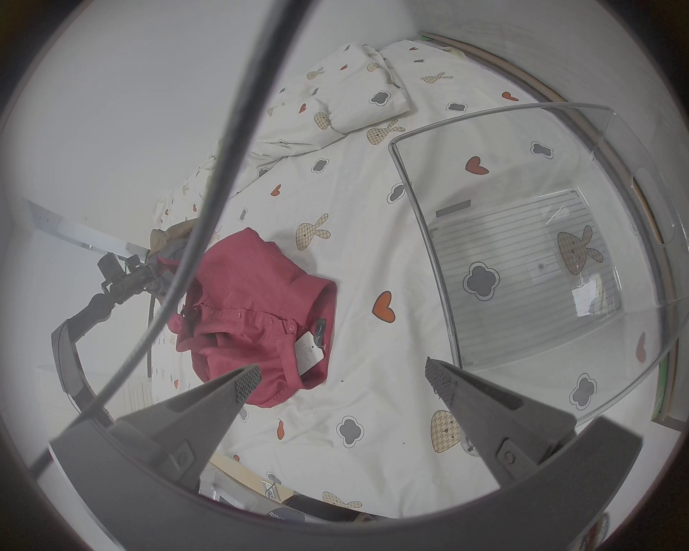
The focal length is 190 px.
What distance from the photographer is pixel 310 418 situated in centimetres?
25.1

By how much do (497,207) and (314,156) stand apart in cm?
41.7

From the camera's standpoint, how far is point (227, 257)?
13.42 inches

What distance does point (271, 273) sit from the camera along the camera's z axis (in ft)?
1.012

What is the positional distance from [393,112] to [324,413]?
0.579 metres

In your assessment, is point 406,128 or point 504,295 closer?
point 504,295

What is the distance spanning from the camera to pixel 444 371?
78mm

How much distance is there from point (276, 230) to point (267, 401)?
1.151 ft

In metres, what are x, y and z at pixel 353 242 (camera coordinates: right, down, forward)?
(0.016, -0.055, 0.303)

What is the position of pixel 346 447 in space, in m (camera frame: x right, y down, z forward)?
(0.003, 0.259, 0.219)

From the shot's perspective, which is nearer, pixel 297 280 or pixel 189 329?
pixel 297 280

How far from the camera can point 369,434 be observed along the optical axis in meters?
0.212

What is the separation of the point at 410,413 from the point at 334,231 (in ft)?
0.995

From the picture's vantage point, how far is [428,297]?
9.00 inches

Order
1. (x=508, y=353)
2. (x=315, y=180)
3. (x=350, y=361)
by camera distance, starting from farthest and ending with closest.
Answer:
(x=315, y=180)
(x=350, y=361)
(x=508, y=353)

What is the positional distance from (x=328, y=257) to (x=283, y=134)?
391 millimetres

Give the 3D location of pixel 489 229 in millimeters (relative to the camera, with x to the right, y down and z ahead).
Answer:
(199, -64, 210)

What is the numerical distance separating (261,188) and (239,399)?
57.1 centimetres

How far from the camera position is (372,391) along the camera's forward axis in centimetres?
22.8

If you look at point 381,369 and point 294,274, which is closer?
point 381,369

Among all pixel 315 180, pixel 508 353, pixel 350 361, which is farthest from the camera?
pixel 315 180

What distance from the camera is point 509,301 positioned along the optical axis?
18.2 cm

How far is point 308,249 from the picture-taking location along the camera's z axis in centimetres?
34.5
